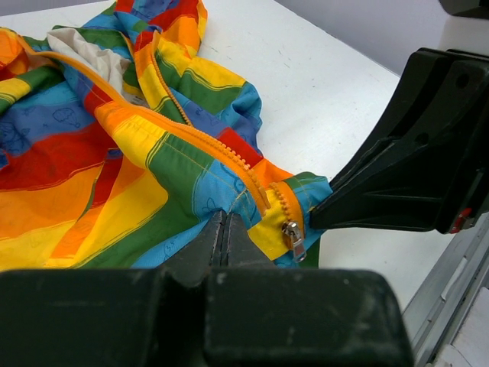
- How far must the arm move sideways so the gripper is aligned with the yellow-orange zipper at <206, 142>? (Unit: centimetres)
= 1.3 left
- What distance lies between the point at <200, 206> and the tips of the gripper? (Unit: centimetres) Digits only.
= 1.6
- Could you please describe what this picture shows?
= A black gripper is reaching toward a brightly multicoloured piece of fabric with an orange zipper, lying on a white surface.
- Along the gripper's forward direction, how far do the fingertips have left to the yellow-orange zipper at <206, 142>? (Unit: centimetres) Digits only.
= 4.1
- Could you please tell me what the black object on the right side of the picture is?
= It is a black gripper finger.
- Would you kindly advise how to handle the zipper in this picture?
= Please hold the fabric steady and pull the metal slider gently along the teeth so the cloth doesn't get caught.
